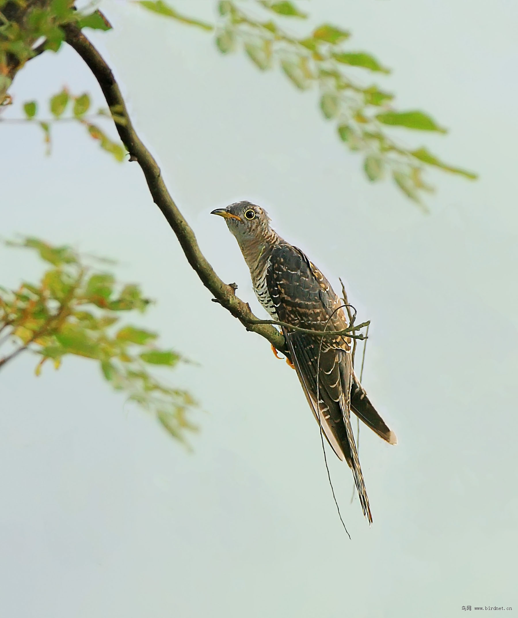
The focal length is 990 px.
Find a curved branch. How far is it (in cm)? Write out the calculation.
Pixel: (164, 194)
Endpoints: (65, 26), (283, 352)
Span in pixels = √((283 - 65)² + (352 - 26)²) = 392 px
Physical span ≈ 27.8 cm
Depth = focal length × physical span / span in pixels = 990 × 27.8 / 392 = 70.2 cm
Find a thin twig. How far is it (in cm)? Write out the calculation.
Pixel: (320, 424)
Endpoints: (335, 309), (350, 539)
Span in pixels = √((350 - 335)² + (539 - 309)²) = 230 px
Physical span ≈ 22.9 cm
Depth = focal length × physical span / span in pixels = 990 × 22.9 / 230 = 98.6 cm
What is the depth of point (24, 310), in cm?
51.6
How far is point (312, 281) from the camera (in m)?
1.07
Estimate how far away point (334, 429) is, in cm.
98.9
